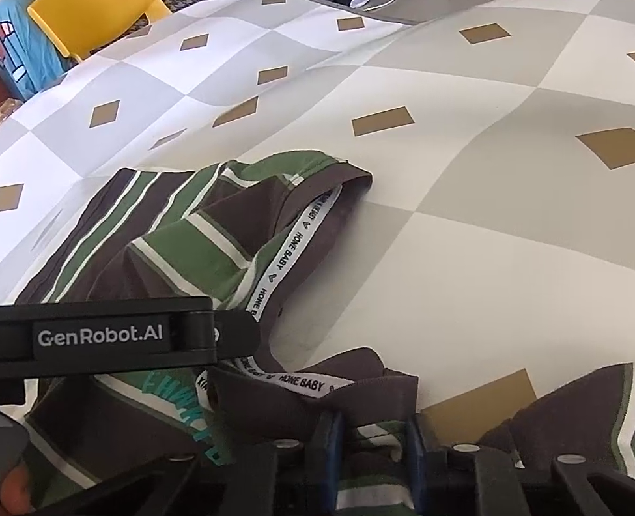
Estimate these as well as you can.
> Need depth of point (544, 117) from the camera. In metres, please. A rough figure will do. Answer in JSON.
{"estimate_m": 0.29}
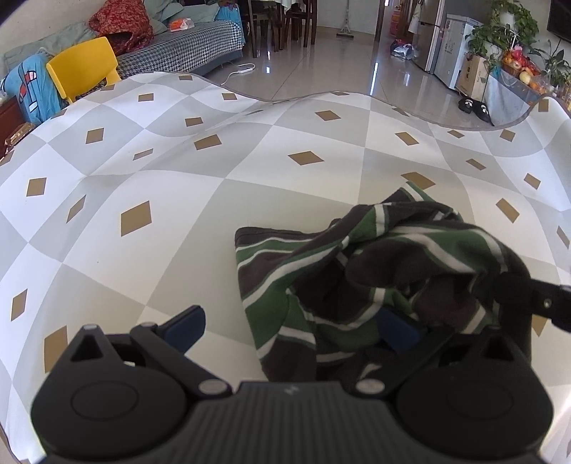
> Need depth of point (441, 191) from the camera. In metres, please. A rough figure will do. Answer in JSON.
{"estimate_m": 0.34}
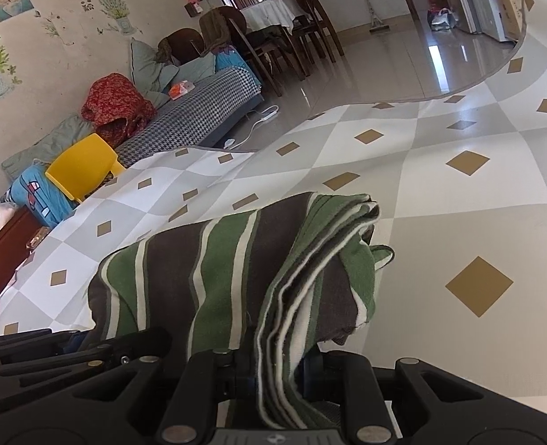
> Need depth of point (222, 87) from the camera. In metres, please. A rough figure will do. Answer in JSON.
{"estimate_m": 1.94}
